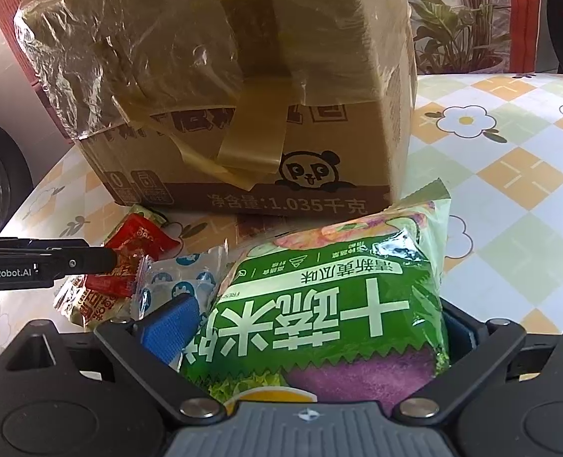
Q: In terms of distance to the camera, which is greater: the large green snack bag at [331, 305] or point [505, 220]?
A: point [505, 220]
Q: Tell me the distance between point [268, 154] and the large green snack bag at [331, 305]. Round it.
A: approximately 9 centimeters
Q: the depth at point [553, 206]? Round it.
A: approximately 21 centimeters
Q: Judging from the image, how far is point [307, 174] from point [56, 271]? Round it.
A: approximately 18 centimeters
Q: Give me the depth of point [125, 357]. Round it.
A: approximately 7 centimeters
